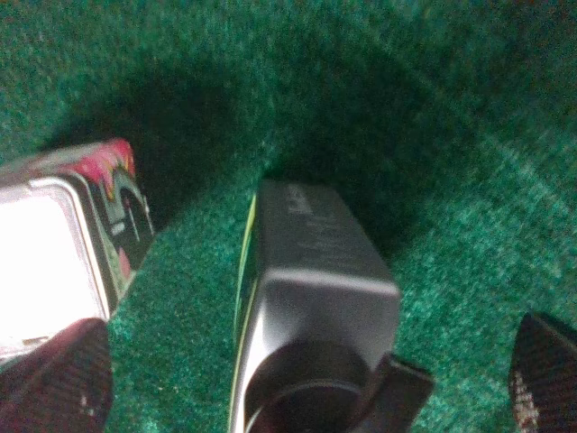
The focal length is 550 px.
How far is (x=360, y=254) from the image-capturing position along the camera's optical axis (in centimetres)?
13.8

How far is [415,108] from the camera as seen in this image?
0.213 meters

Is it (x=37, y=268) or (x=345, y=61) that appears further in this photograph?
(x=345, y=61)

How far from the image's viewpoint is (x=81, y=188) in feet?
0.447

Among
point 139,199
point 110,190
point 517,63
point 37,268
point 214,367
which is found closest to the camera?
point 37,268

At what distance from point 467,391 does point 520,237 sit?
0.075m

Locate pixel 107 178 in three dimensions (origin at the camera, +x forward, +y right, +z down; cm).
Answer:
(16.0, -5.4, -1.2)

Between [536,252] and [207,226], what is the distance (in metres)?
0.139

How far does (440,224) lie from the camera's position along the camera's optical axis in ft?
0.746

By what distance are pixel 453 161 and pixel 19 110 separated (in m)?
0.165

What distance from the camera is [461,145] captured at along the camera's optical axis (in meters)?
0.219

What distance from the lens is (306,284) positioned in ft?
0.397

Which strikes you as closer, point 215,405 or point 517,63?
point 517,63

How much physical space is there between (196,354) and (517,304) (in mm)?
141

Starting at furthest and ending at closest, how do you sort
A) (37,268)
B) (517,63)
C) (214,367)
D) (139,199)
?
(214,367) → (517,63) → (139,199) → (37,268)

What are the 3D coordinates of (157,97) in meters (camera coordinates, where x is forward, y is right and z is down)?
(0.203, -0.050, -0.045)

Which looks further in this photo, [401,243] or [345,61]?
[401,243]

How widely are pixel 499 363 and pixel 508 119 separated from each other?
0.361 ft

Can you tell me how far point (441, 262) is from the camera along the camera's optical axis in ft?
0.763

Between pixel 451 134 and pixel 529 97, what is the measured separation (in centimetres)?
3.3

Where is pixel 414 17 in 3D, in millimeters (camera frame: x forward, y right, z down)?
(203, 44, -75)

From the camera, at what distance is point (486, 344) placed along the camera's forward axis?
246 millimetres

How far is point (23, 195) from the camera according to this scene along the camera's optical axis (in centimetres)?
13.2
